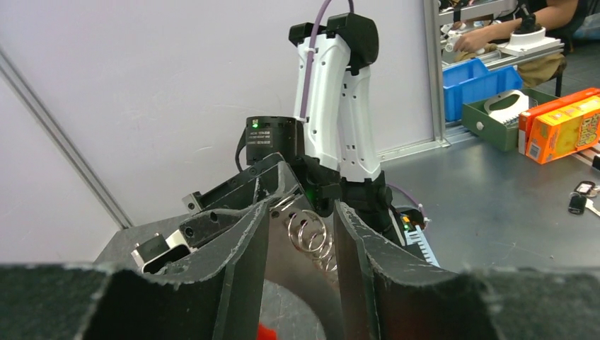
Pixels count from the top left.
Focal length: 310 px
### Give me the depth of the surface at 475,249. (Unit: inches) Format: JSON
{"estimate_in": 21.3}

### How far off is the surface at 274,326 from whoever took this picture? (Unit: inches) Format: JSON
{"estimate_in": 20.8}

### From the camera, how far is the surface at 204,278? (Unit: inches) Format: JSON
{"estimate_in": 2.4}

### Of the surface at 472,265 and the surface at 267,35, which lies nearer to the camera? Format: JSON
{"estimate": "surface at 472,265"}

